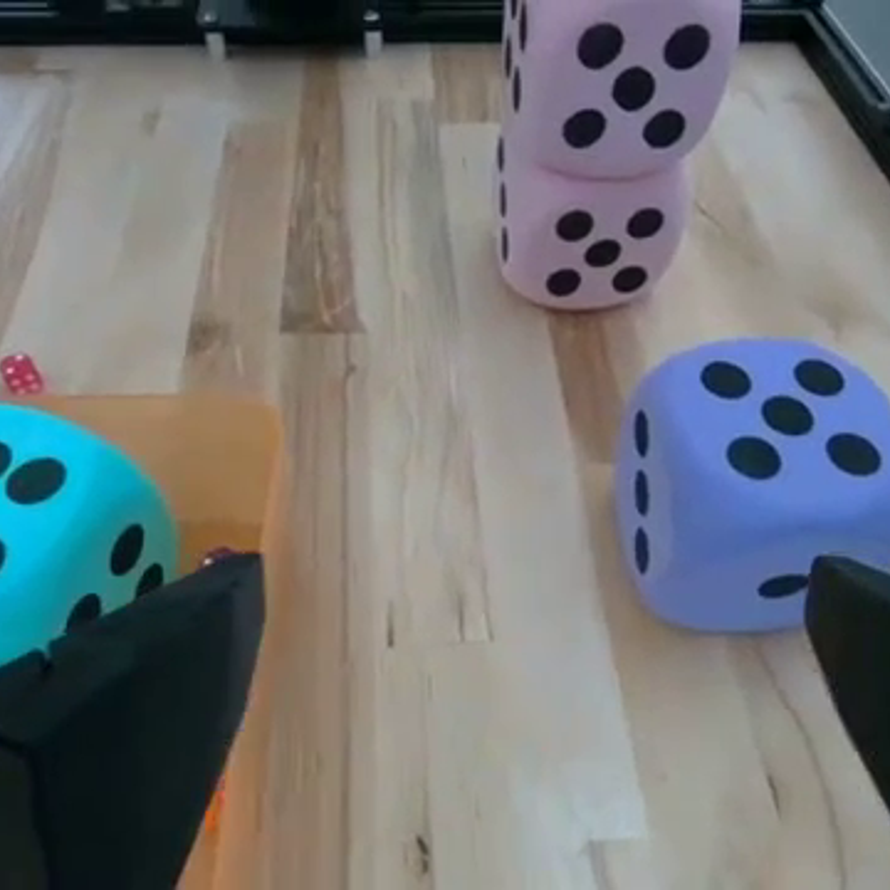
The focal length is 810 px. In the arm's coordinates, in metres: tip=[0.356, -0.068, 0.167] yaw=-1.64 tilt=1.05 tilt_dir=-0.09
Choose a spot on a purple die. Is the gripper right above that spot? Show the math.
Purple die: at (765, 483)
Spot straight below the gripper: (472, 882)
Error right in the image ~ 0.087 m
Error up in the image ~ 0.094 m
Image right, in the arm's axes = (cos(yaw), sin(yaw)) = (cos(-1.64), sin(-1.64)) = (-0.069, -0.998)
Image up, in the arm's axes = (-sin(yaw), cos(yaw)) = (0.998, -0.069)
Move = error right * image right + error up * image up = 0.087 * (-0.069, -0.998) + 0.094 * (0.998, -0.069) = (0.088, -0.093) m
Target = tip + move = (0.356, -0.068) + (0.088, -0.093) = (0.444, -0.161) m
Distance to move = sqrt(0.088**2 + (-0.093)**2) = 0.128 m
Lined up (within 0.02 m)? 0.128 >= 0.02, so no
